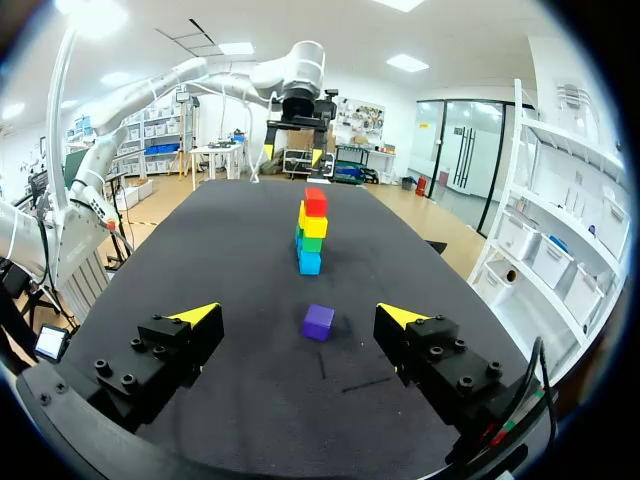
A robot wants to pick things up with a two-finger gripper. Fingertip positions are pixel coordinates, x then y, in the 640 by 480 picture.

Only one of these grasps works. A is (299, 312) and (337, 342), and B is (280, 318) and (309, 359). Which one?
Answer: A

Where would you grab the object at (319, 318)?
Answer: [[296, 320], [338, 332]]

